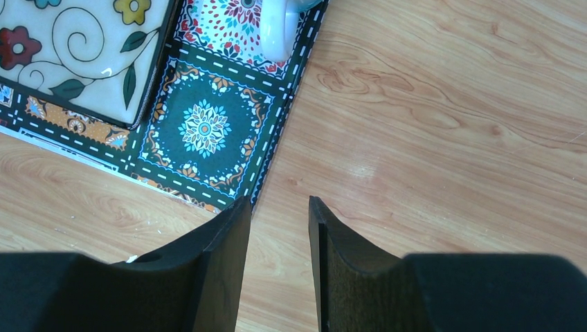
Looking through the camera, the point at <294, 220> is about 0.287m away.
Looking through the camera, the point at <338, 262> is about 0.068m away.
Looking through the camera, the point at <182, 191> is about 0.287m away.
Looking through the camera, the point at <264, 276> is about 0.302m away.
